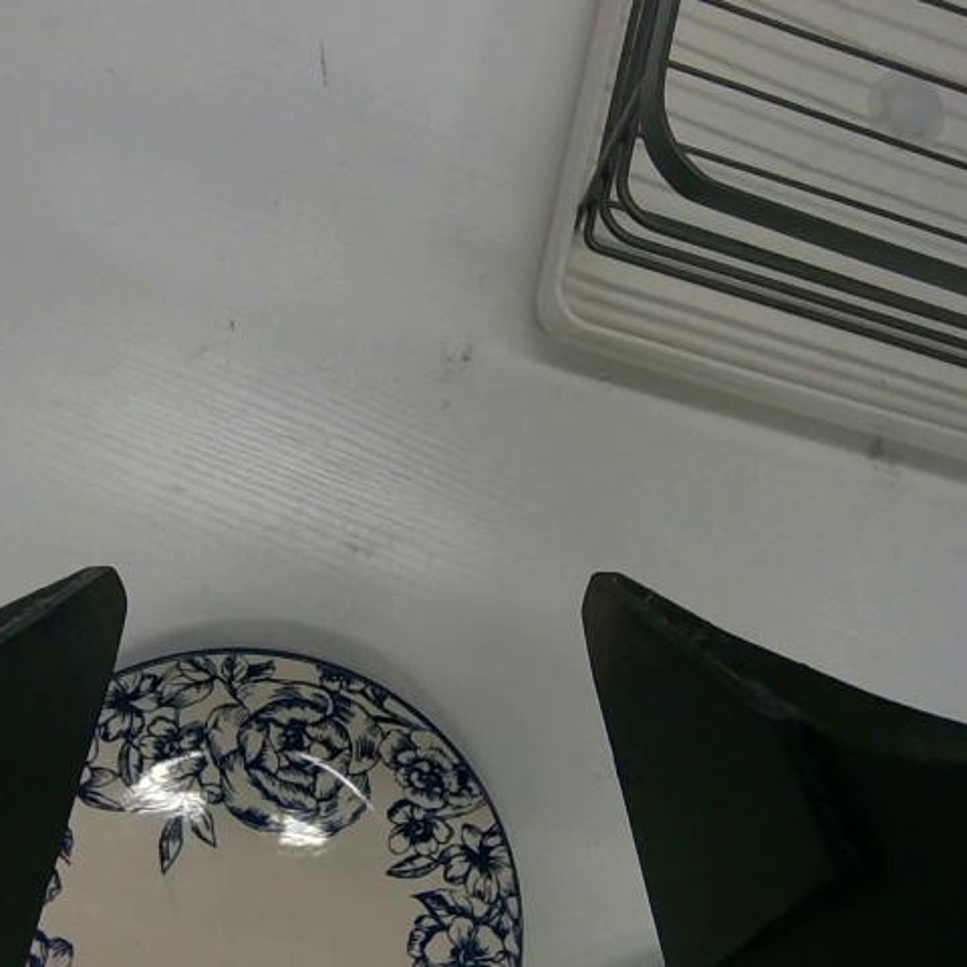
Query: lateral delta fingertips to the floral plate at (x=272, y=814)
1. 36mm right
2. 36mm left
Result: 2
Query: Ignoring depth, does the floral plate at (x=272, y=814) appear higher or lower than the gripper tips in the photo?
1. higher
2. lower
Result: 2
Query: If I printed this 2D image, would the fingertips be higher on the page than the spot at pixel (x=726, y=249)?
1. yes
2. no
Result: 2
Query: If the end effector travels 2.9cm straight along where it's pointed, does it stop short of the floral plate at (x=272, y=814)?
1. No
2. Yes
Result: 1
